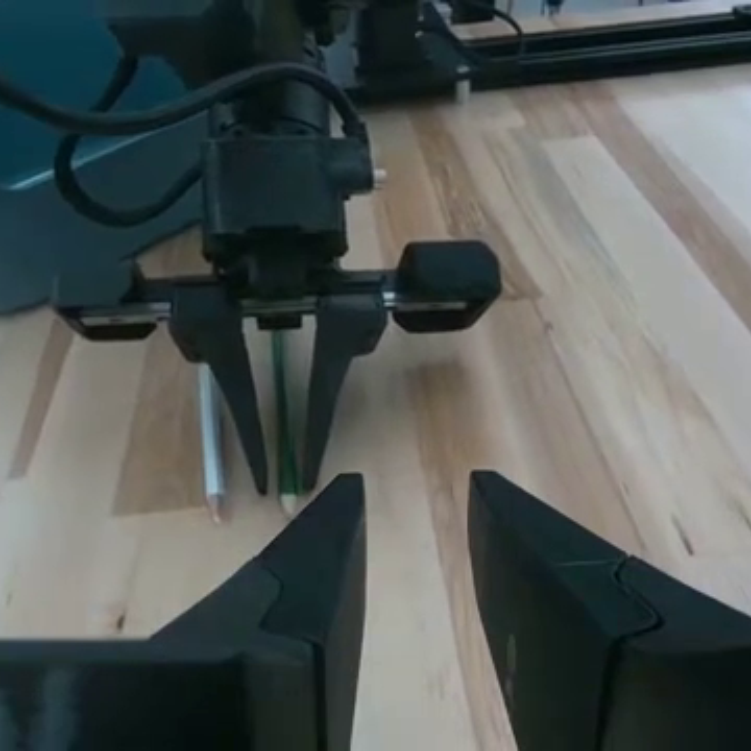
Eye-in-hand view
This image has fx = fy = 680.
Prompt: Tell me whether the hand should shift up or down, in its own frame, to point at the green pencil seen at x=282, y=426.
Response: down

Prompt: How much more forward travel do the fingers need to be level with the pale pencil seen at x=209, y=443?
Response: approx. 181 millimeters

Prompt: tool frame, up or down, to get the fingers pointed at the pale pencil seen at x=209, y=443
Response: down

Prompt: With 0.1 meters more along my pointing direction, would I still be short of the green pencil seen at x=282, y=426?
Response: yes

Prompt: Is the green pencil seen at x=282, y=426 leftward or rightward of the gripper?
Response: left

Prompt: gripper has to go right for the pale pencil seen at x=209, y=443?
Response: no

